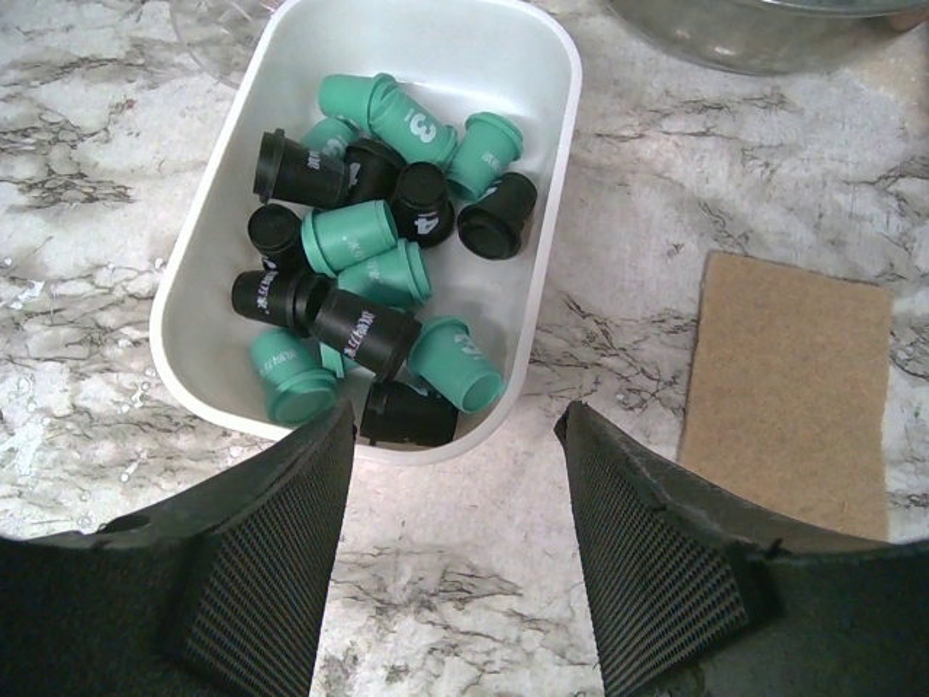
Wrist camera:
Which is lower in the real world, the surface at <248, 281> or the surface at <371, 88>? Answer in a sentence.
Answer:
The one that's lower is the surface at <248, 281>.
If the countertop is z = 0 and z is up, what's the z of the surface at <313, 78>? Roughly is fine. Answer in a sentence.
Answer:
The surface at <313, 78> is 47 mm above the countertop.
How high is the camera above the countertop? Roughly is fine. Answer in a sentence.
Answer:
The camera is 296 mm above the countertop.
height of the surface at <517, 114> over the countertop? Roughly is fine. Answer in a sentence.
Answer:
The surface at <517, 114> is 24 mm above the countertop.
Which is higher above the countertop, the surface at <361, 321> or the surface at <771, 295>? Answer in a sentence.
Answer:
Of the surface at <361, 321> and the surface at <771, 295>, the surface at <361, 321> is higher.
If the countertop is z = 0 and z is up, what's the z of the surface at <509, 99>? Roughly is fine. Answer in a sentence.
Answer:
Measured up from the countertop, the surface at <509, 99> is at 33 mm.
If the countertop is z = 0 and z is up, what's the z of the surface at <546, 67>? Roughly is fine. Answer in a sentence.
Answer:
The surface at <546, 67> is 58 mm above the countertop.
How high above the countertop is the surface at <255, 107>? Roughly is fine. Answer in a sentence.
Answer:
Relative to the countertop, the height of the surface at <255, 107> is 68 mm.
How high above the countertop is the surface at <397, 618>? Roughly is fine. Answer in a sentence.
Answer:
The surface at <397, 618> is 0 mm above the countertop.
